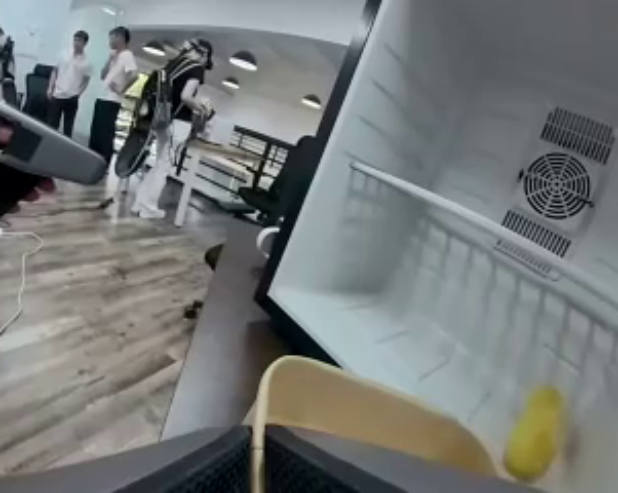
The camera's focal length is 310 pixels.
- Identify the one closer to the camera: the spot at pixel (x=216, y=208) or the spot at pixel (x=189, y=130).
A) the spot at pixel (x=216, y=208)
B) the spot at pixel (x=189, y=130)
- B
- The spot at pixel (x=155, y=150) from the spot at pixel (x=91, y=134), distance?
A) 2.41 m
B) 1.56 m
C) 1.01 m
D) 3.73 m
- B
- Depth order question: does the spot at pixel (x=155, y=150) come after the spot at pixel (x=222, y=190) going away from the camera?
A) No
B) Yes
- A
- I want to know how far the spot at pixel (x=183, y=89) is from the camera.
A) 2.29 m
B) 4.44 m
- A
- Of the spot at pixel (x=309, y=268) and the spot at pixel (x=91, y=134), which one is farther from the camera?
A) the spot at pixel (x=91, y=134)
B) the spot at pixel (x=309, y=268)
- A
- Can you estimate how far the spot at pixel (x=189, y=130) is from the spot at pixel (x=222, y=190)?
A) 2.65 m
B) 1.32 m
- B
